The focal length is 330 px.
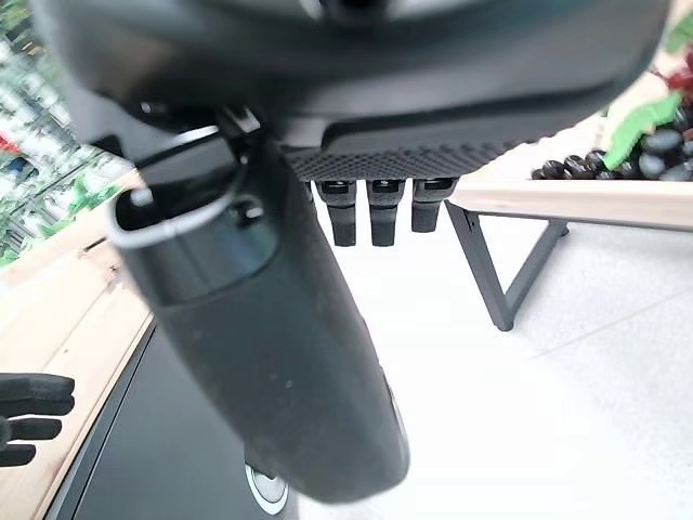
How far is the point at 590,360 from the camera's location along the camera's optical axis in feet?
1.728

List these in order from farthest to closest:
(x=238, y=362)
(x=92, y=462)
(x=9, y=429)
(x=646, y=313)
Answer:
(x=646, y=313)
(x=92, y=462)
(x=9, y=429)
(x=238, y=362)

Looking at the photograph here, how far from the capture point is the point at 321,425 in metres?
0.077

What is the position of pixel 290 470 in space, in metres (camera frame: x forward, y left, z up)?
(0.083, 0.014, -0.051)

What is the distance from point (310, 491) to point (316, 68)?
0.102 meters

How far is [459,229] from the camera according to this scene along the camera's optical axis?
0.528m

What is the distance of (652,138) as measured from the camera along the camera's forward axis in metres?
0.262

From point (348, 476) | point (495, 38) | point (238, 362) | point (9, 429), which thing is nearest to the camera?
point (495, 38)

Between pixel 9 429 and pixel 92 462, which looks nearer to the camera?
pixel 9 429

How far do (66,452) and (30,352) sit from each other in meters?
0.124

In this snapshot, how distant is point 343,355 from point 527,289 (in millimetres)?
706

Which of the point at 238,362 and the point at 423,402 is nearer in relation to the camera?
the point at 238,362

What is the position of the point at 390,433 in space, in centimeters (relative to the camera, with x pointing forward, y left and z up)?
(9.3, -1.3, -4.7)

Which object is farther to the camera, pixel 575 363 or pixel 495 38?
pixel 575 363

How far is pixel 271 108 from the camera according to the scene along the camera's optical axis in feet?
0.173

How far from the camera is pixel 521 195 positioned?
0.303 metres

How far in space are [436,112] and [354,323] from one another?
0.153 ft

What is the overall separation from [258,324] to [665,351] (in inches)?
25.98

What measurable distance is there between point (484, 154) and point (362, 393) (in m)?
0.061

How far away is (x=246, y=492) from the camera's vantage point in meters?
0.527

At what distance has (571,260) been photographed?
0.664 m

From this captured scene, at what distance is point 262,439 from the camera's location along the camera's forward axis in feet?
0.247

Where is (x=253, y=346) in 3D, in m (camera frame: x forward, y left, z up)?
(0.063, 0.018, -0.015)
